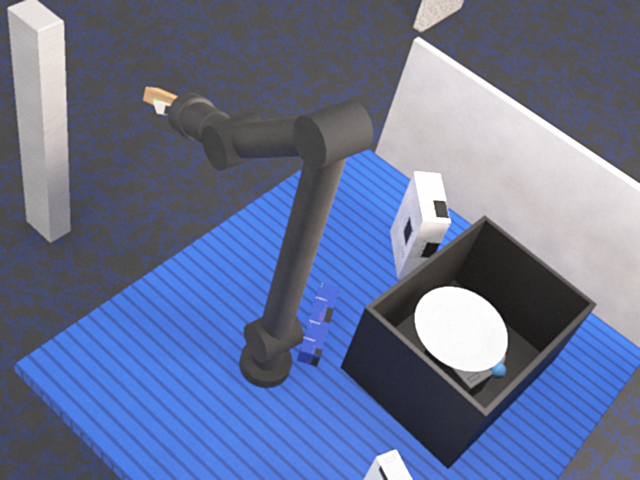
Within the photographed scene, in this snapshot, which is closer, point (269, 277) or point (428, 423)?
point (428, 423)

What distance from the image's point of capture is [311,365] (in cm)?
176.9

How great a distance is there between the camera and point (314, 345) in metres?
1.753

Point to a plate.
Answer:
(461, 329)

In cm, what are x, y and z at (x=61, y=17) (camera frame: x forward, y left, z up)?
(358.6, 109.3, 94.1)

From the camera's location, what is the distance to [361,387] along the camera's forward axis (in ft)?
5.767

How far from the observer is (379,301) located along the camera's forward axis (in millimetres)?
1632

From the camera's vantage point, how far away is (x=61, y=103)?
7.965ft

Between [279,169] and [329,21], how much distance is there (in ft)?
3.410

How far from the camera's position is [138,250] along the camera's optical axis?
113.28 inches

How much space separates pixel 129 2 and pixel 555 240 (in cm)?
234.4

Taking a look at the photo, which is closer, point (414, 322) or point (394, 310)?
point (394, 310)

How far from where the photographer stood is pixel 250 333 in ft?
5.361

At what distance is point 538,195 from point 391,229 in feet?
1.431

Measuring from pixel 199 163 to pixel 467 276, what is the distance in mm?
1518

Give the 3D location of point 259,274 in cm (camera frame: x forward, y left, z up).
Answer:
(189.6, 13.5, -7.7)

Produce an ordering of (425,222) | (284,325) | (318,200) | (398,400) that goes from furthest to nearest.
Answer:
(425,222)
(398,400)
(284,325)
(318,200)

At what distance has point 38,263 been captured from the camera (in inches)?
108.75
